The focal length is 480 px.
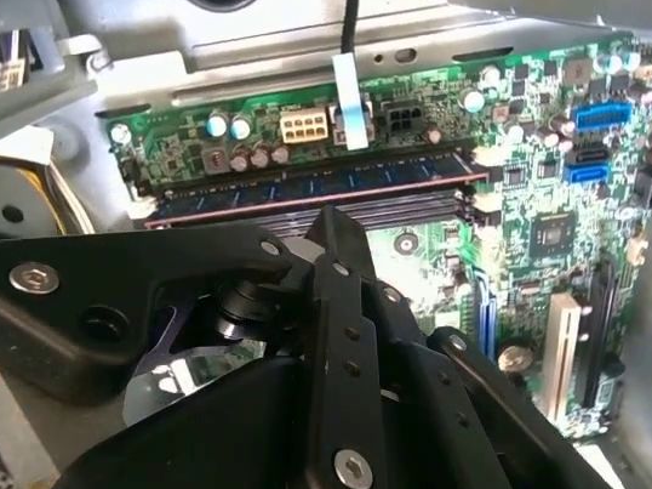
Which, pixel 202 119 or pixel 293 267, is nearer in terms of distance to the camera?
pixel 293 267

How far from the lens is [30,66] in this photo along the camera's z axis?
192mm

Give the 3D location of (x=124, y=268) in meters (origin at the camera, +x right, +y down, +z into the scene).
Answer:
(-0.034, 0.004, 0.081)

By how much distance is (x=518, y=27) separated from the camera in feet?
0.66

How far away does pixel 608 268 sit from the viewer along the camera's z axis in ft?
0.76

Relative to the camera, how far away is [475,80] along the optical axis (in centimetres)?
19.9

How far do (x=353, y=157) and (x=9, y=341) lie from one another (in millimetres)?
163

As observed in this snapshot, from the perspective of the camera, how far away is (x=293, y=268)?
0.390ft

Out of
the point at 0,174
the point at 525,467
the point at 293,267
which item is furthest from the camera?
the point at 0,174

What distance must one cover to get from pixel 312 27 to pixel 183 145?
0.242ft

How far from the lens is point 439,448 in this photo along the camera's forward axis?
0.243ft

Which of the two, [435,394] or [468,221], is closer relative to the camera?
[435,394]

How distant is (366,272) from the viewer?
13.2 cm

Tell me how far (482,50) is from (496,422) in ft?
0.53

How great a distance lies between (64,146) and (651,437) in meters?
0.34

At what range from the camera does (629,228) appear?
0.24 m

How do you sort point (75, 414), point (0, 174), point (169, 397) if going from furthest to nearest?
1. point (169, 397)
2. point (0, 174)
3. point (75, 414)

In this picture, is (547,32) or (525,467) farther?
(547,32)

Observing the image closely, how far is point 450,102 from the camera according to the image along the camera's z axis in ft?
0.67

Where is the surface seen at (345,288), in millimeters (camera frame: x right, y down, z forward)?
(5, 10, 110)

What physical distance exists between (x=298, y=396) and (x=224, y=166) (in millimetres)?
145

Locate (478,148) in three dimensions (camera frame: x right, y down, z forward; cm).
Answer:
(6.3, -4.0, 20.0)

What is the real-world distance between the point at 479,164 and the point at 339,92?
0.07m
